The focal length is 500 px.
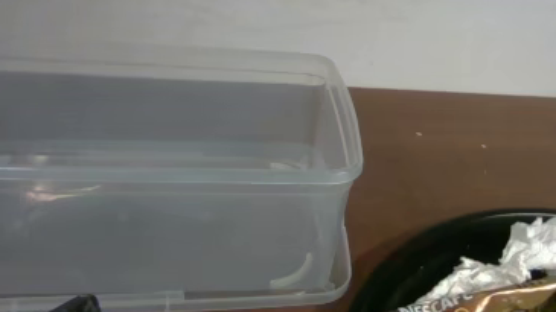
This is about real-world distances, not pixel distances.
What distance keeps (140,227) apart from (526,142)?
0.44 m

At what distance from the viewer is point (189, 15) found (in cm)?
60.1

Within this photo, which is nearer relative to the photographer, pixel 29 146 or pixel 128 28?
pixel 29 146

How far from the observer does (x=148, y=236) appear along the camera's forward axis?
0.30m

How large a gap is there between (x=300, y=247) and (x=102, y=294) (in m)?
0.12

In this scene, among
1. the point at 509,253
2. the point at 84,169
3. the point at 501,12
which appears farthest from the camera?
the point at 501,12

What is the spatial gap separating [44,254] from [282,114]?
21.7cm

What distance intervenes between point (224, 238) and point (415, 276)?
13.9 centimetres

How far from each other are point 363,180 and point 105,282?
9.21 inches

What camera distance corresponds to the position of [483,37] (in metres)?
0.61

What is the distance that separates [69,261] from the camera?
31.1 cm

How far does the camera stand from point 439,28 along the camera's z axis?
1.972 feet

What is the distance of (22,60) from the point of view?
1.403ft

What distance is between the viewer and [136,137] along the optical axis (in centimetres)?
46.0

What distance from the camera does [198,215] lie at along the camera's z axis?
0.952 ft

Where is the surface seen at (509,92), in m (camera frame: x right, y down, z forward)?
(0.321, -0.089, 0.647)

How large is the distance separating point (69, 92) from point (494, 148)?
42.1 centimetres

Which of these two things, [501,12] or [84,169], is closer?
[84,169]

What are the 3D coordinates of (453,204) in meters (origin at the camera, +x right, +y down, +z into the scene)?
(0.158, 0.044, 0.430)

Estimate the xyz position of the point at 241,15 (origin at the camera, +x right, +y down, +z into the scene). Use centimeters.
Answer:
(-4.2, -16.8, 60.0)

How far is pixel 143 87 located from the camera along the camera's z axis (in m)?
0.43

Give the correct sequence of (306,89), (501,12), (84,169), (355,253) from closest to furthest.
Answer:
(84,169) < (355,253) < (306,89) < (501,12)

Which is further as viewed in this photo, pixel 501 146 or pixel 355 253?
pixel 501 146
